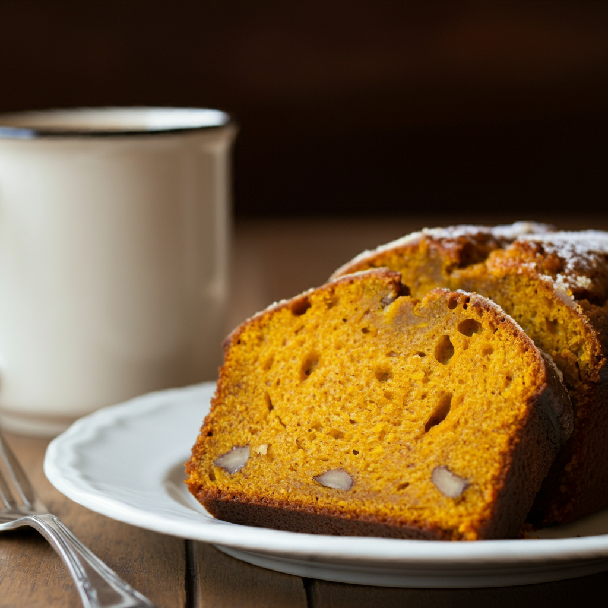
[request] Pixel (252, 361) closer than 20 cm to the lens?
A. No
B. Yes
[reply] A.
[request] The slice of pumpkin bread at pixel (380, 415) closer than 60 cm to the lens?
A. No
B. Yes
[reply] B.
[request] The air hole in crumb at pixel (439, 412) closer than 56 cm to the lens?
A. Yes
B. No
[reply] A.
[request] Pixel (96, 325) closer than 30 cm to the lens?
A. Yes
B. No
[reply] B.
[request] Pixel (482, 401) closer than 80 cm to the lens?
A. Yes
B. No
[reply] A.
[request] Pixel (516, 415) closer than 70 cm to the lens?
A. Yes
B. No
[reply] A.
